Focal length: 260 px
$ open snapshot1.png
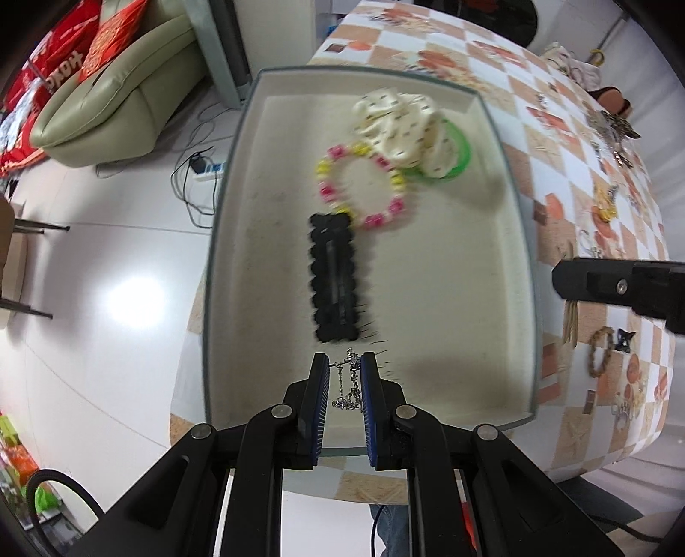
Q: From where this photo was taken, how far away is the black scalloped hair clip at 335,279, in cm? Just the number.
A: 16.4
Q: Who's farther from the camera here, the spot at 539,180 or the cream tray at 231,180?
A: spot at 539,180
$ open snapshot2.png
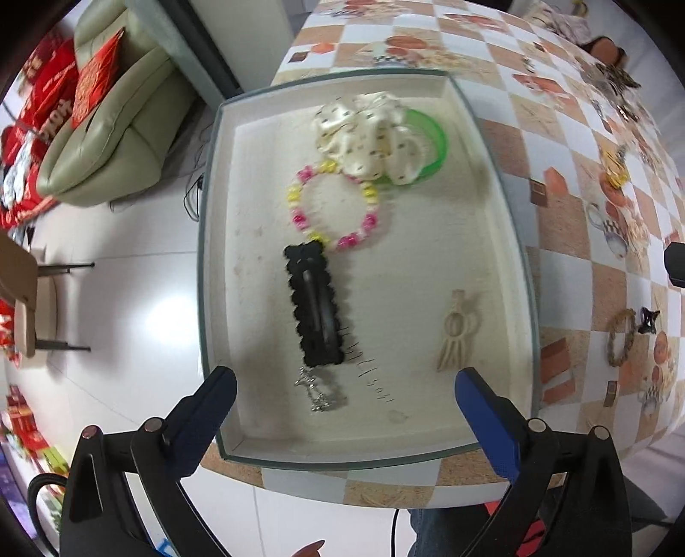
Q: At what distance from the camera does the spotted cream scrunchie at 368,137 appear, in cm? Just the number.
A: 12.3
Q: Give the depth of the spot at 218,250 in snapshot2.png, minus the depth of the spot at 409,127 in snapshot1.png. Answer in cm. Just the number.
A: 4.6
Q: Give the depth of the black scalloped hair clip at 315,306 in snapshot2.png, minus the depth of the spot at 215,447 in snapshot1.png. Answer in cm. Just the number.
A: 10.7
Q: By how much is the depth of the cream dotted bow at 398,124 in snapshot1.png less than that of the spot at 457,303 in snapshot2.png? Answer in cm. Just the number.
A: 2.6
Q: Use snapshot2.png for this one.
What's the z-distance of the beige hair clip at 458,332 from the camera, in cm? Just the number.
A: 16.7
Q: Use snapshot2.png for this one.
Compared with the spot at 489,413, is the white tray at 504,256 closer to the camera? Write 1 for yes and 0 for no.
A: 0
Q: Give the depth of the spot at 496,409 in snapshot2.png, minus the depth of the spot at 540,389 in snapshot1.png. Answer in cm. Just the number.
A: -9.8
